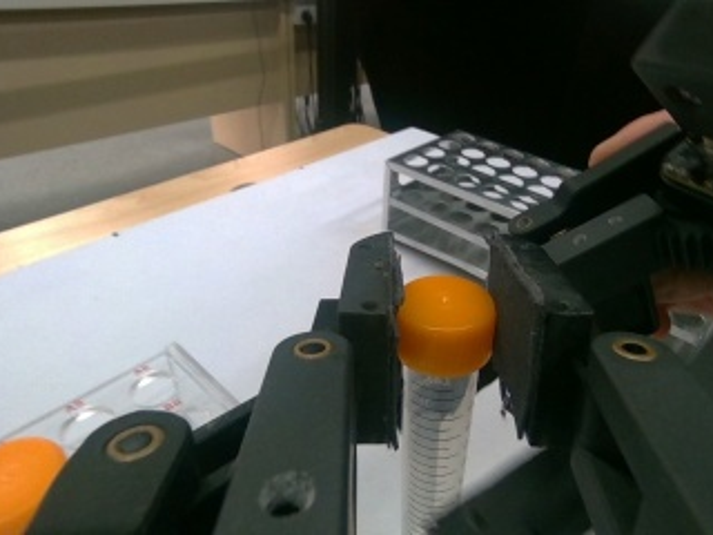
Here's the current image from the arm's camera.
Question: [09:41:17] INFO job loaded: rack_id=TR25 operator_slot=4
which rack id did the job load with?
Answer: The job loaded with rack id TR25.

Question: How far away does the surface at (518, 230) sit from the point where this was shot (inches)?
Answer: 5.3 inches.

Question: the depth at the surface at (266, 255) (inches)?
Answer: 15.2 inches.

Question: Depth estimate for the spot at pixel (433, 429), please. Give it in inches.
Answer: 4.4 inches.

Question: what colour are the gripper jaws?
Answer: The gripper jaws are black.

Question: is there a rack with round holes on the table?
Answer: Yes, toward the back.

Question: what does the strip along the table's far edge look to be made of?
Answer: Wood, by the look of it.

